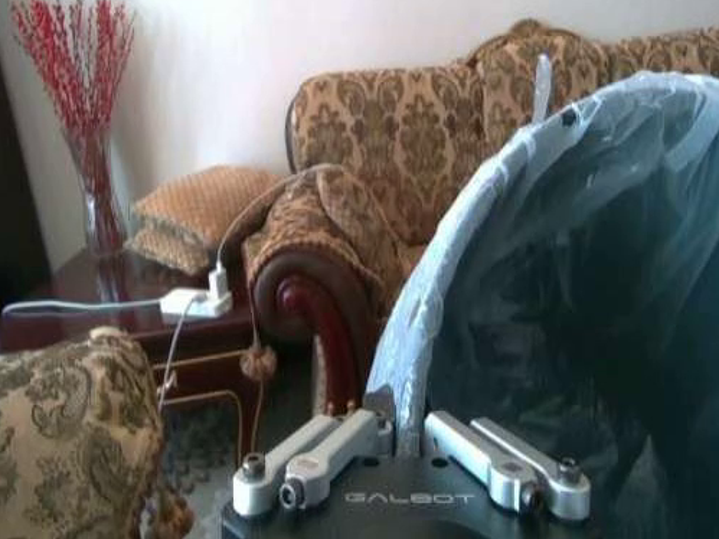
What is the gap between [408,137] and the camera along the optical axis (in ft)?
5.725

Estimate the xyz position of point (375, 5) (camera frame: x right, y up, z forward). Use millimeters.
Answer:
(66, 835, 1925)

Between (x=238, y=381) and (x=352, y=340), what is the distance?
346 mm

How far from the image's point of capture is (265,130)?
2005mm

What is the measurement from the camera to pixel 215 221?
154.0 cm

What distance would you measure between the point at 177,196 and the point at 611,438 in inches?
62.49

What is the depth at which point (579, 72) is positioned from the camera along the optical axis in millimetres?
1769

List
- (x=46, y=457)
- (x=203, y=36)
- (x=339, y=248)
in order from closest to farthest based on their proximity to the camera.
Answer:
1. (x=46, y=457)
2. (x=339, y=248)
3. (x=203, y=36)

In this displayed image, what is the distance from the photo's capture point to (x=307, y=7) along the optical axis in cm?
190.8

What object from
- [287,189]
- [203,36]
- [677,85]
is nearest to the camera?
[677,85]

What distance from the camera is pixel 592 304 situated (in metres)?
0.258

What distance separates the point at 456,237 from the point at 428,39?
1947 mm

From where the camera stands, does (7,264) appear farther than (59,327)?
Yes

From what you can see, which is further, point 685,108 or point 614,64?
point 614,64

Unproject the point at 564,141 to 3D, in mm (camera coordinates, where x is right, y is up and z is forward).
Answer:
(91, 43, 202)

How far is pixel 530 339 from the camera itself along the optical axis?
0.856ft

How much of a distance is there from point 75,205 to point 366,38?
1.369m

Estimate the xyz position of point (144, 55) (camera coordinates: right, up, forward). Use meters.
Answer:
(-0.883, 0.661, 1.904)

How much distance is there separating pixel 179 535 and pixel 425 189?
1.193 meters

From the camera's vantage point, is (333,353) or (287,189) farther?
(287,189)

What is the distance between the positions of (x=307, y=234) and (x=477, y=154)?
82.9 centimetres

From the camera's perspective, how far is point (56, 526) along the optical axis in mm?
708

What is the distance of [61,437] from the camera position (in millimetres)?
737
